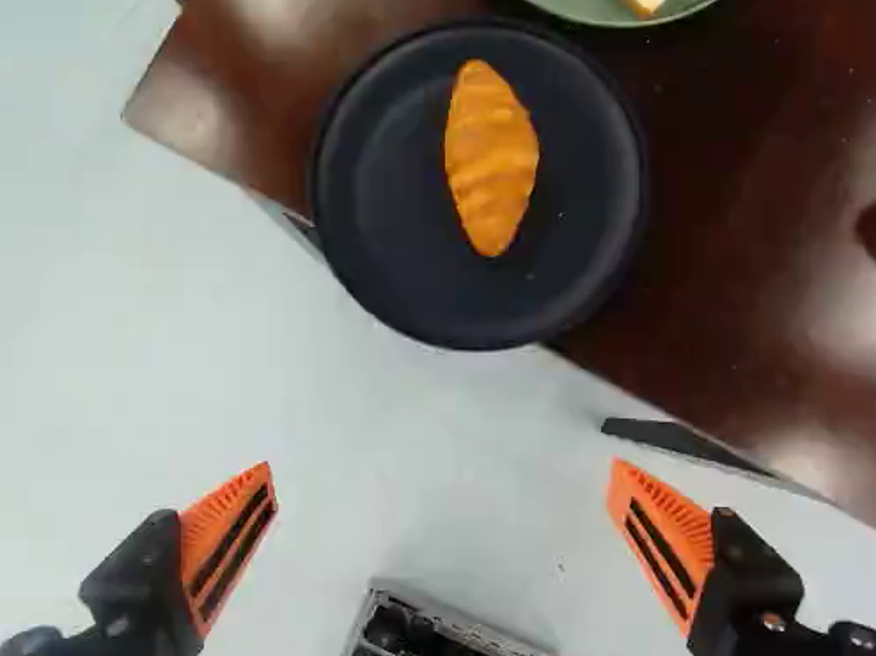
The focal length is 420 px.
Q: If the black plate at column 385, row 218 and the croissant were moved into a crowded drawer, which would need the larger clear patch, the black plate at column 385, row 218 or the croissant?
A: The black plate.
Q: If both were moved onto an empty tray, which would take up more of its surface, the black plate at column 385, row 218 or the croissant?
A: The black plate.
